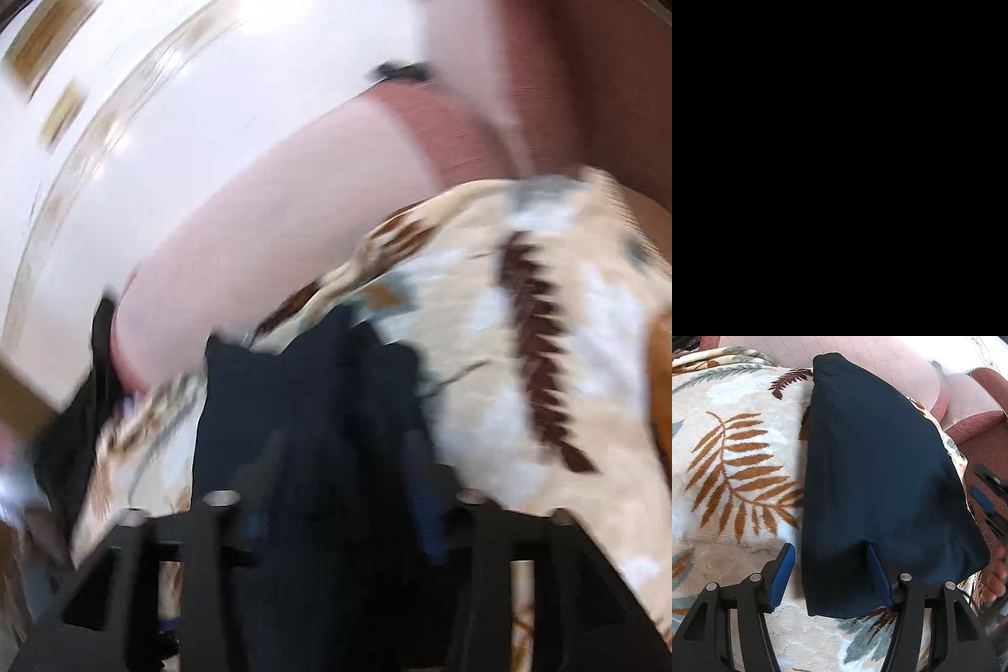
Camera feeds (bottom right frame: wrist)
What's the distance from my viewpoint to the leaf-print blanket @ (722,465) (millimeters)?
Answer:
Approx. 123mm.
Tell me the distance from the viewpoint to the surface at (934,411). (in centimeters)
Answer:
Approx. 37.8cm.
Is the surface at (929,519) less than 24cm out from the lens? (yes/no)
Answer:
Yes.
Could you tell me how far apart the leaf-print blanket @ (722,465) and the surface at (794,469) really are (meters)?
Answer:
Approx. 0.077m.
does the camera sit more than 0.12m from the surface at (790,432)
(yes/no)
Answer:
Yes.
